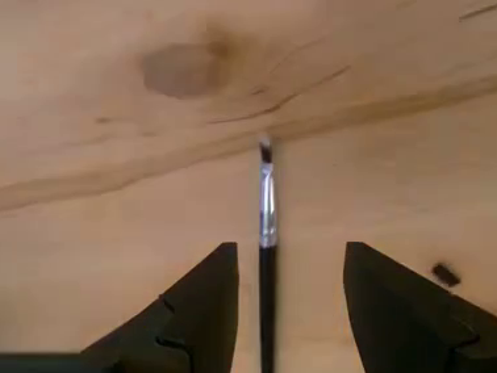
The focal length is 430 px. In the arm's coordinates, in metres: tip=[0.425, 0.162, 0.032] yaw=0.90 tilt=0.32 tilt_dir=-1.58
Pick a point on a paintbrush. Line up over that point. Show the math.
Paintbrush: at (266, 243)
Going straight down, the gripper lands at: (317, 188)
Error right in the image ≈ -0.015 m
Error up in the image ≈ -0.023 m
Image right, in the arm's axes = (cos(yaw), sin(yaw)) = (cos(0.90), sin(0.90)) = (0.622, 0.783)
Image up, in the arm's axes = (-sin(yaw), cos(yaw)) = (-0.783, 0.622)
Move = error right * image right + error up * image up = -0.015 * (0.622, 0.783) + (-0.023) * (-0.783, 0.622) = (0.009, -0.026) m
Goal = tip + move = (0.425, 0.162) + (0.009, -0.026) = (0.434, 0.136) m
Length of the move = sqrt(0.009^2 + (-0.026)^2) = 0.028 m
Lined up before the move (within 0.02 m)? 0.028 >= 0.02, so no
